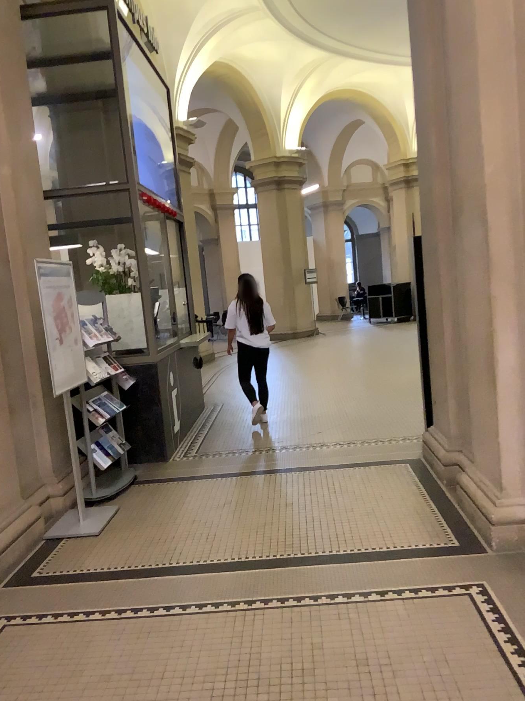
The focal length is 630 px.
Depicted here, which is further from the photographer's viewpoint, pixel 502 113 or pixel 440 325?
pixel 440 325

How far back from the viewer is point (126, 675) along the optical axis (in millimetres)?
2529

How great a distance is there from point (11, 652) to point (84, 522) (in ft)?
4.88

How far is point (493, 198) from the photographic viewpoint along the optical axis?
326cm

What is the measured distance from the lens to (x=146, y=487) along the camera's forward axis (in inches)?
194

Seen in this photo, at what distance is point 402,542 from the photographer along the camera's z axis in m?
3.51

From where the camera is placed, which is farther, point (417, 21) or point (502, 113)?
point (417, 21)

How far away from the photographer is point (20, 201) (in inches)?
173

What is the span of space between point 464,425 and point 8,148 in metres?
3.66

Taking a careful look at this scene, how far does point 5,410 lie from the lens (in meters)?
4.01

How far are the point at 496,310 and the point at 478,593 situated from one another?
4.60 feet

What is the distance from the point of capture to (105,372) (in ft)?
15.9

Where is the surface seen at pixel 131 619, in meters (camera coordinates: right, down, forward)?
(-0.62, 1.28, 2.97)

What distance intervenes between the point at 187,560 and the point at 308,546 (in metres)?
0.70

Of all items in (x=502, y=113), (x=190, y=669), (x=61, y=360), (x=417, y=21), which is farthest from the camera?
(x=417, y=21)

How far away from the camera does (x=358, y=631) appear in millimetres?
2690

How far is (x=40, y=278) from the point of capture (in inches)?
161

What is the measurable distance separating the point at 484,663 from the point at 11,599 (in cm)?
234

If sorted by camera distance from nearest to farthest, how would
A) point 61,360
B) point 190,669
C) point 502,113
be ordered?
point 190,669, point 502,113, point 61,360

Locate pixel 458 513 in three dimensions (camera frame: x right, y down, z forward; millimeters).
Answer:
(1217, 1013, 3879)

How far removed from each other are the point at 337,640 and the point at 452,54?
10.2 feet

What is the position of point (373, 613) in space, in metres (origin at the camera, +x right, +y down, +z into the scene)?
(0.50, 1.19, 2.82)

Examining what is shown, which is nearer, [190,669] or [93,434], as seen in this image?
[190,669]
